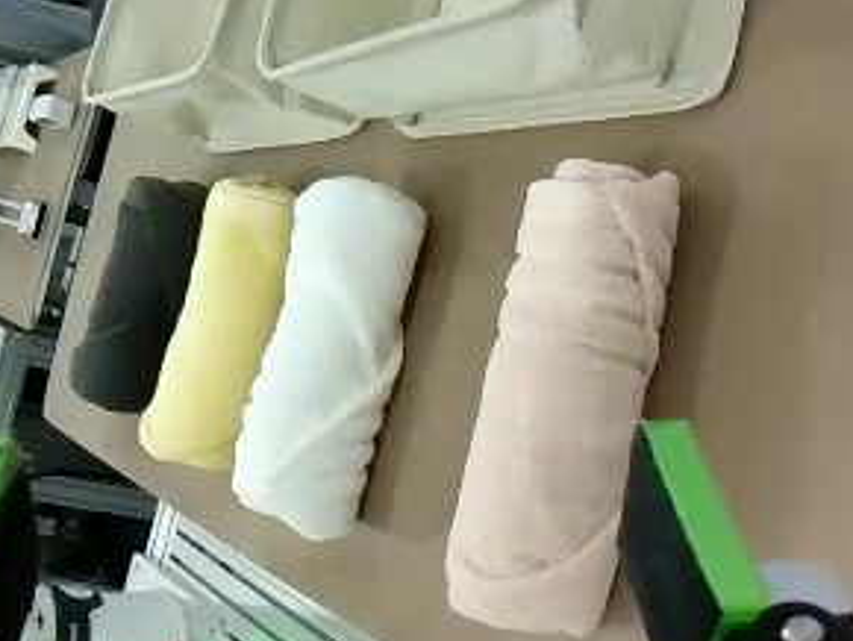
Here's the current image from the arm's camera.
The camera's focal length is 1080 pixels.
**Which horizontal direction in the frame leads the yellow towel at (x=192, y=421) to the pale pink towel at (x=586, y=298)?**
right

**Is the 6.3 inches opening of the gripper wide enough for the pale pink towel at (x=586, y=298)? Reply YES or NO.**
YES

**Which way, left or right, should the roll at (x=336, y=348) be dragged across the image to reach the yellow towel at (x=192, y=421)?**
left

